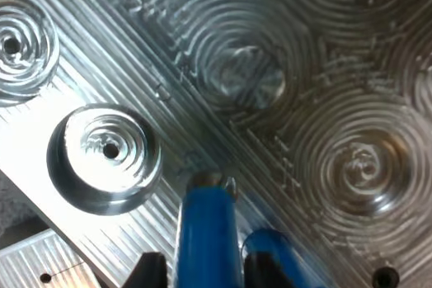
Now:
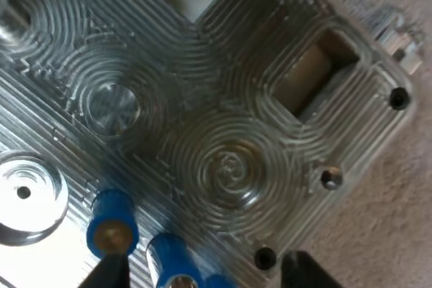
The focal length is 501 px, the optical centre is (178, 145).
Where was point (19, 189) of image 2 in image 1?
[106, 147]
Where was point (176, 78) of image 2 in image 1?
[318, 43]
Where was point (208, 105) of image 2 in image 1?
[351, 82]
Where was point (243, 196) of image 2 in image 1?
[373, 200]
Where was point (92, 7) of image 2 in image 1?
out of view
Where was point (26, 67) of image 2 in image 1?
[138, 5]
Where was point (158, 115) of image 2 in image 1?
[286, 87]
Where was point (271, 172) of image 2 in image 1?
[414, 179]
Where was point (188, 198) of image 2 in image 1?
[303, 193]
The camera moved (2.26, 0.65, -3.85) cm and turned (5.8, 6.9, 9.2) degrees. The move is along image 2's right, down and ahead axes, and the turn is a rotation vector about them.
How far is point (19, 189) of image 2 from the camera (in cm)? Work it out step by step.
Same point in image 1: (106, 147)
Lens distortion: small
With the camera's turn undone = (106, 147) rotated by (-5.8, -6.9, -9.2) degrees = (48, 215)
Parallax in x = 48 − 19 = 29 px
Pixels from centre = 48 − 178 = -130 px
Depth = (focal length × move right − pixels from centre × move ahead) / parallax = (501 × 2.26 − (-130) × (-3.85)) / 29 = (1132.26 − 500.5) / 29 = 631.76 / 29 = 21.8 cm
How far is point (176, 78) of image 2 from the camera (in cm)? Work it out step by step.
Same point in image 1: (318, 43)
Lens distortion: small
With the camera's turn undone = (318, 43) rotated by (-5.8, -6.9, -9.2) degrees = (240, 81)
Parallax in x = 240 − 176 = 64 px
Pixels from centre = 240 − 178 = 62 px
Depth = (focal length × move right − pixels from centre × move ahead) / parallax = (501 × 2.26 − 62 × (-3.85)) / 64 = (1132.26 − (-238.7)) / 64 = 1370.96 / 64 = 21.4 cm
